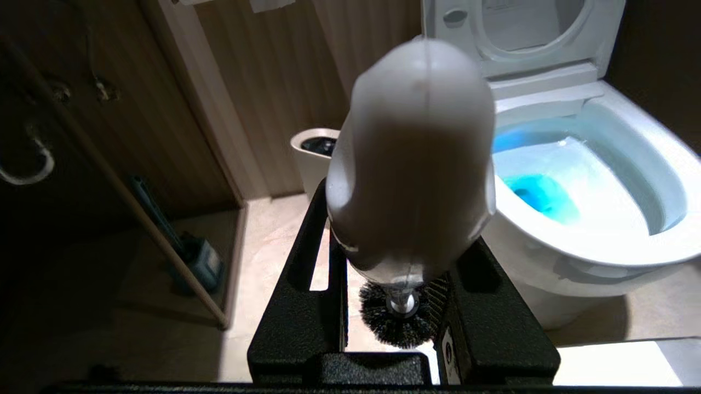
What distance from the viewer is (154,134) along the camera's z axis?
3.371ft

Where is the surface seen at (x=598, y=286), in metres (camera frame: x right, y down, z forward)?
(0.381, 0.131, 0.539)

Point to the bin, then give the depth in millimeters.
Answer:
(313, 156), 901 millimeters

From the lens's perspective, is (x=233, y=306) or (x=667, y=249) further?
(x=233, y=306)

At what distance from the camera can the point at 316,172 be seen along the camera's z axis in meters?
0.950

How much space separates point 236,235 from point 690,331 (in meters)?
1.181

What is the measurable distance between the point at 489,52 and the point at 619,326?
677 millimetres

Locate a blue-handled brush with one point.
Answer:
[161,221]

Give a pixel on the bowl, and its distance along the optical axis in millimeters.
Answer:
(603, 241), 498 millimeters

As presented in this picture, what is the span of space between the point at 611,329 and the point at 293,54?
1005mm

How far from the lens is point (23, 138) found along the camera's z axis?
0.877 m

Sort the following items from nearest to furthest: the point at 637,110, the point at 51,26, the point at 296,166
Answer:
the point at 637,110, the point at 51,26, the point at 296,166

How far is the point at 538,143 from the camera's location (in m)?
0.825

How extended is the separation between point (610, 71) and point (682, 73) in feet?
0.646

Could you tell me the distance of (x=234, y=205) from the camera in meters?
1.240

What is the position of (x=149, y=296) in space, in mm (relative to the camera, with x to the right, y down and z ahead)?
(-591, 282, 1039)

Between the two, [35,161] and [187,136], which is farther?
[187,136]

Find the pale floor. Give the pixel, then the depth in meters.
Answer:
(274,241), 1.123 meters

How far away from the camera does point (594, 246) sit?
1.620 feet

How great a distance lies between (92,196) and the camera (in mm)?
1155

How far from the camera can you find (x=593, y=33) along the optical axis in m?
0.695
